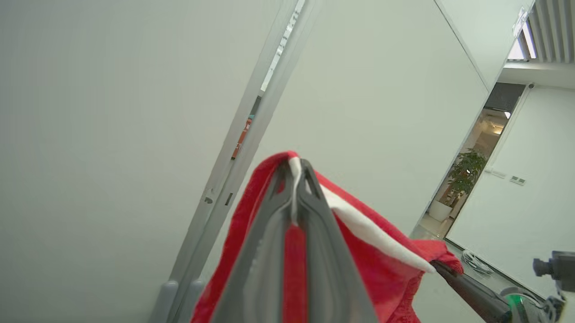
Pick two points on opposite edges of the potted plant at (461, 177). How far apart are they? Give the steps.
True size ≈ 136.3 cm
Edge pixels: (438, 220), (476, 151)
Size in pixels = √((476 − 438)² + (220 − 151)²) = 79 px
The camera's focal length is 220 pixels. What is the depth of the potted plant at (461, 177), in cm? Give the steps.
Distance from the camera = focal length × true size ÷ size in pixels = 220 × 136.3 ÷ 79 = 379.6 cm
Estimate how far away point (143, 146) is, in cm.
41.5
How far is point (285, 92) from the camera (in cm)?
51.8
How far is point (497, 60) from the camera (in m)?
0.882
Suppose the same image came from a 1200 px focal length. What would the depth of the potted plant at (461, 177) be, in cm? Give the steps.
Distance from the camera = focal length × true size ÷ size in pixels = 1200 × 136.3 ÷ 79 = 2070.4 cm
